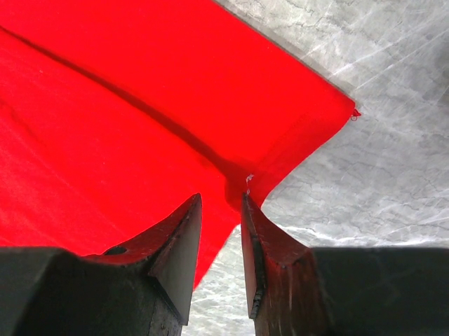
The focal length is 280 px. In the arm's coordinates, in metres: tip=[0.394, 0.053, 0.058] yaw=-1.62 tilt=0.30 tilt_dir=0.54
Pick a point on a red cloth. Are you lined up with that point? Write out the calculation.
Red cloth: pixel (139, 106)
Where the gripper would land: (233, 157)
Offset right in the image ≈ -0.061 m
Offset up in the image ≈ 0.032 m
Image right, in the arm's axes = (cos(yaw), sin(yaw)) = (cos(-1.62), sin(-1.62)) = (-0.049, -0.999)
Image up, in the arm's axes = (-sin(yaw), cos(yaw)) = (0.999, -0.049)
Move = offset right × image right + offset up × image up = -0.061 × (-0.049, -0.999) + 0.032 × (0.999, -0.049) = (0.035, 0.059) m
Goal = tip + move = (0.394, 0.053) + (0.035, 0.059) = (0.429, 0.112) m
Distance to move = √(0.035² + 0.059²) = 0.069 m
Lined up (within 0.02 m)? 0.069 ≥ 0.02, so no
